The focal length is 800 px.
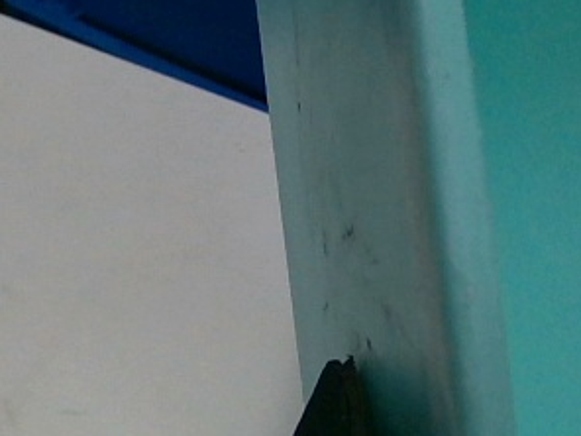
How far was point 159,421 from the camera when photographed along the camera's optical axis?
0.328 metres

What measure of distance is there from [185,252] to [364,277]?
0.294 metres

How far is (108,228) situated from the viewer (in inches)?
15.01

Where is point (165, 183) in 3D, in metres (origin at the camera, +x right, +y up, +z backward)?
(-0.063, 0.017, -0.403)

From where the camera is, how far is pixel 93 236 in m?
0.378

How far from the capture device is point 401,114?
6.4 centimetres

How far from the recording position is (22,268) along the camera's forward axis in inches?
14.24

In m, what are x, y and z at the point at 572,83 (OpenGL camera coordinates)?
(0.056, 0.027, -0.158)

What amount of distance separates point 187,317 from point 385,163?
29.6 centimetres

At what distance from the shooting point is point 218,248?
1.267 ft

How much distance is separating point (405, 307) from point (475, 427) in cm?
1.6

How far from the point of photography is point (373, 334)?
88 millimetres

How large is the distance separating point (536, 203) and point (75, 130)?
0.311 meters

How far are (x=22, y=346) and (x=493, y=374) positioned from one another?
0.310 meters

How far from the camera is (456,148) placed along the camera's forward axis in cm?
5.8

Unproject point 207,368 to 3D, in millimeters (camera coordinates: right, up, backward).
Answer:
(-36, -66, -347)

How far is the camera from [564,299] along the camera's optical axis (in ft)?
0.486

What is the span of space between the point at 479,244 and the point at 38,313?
318mm
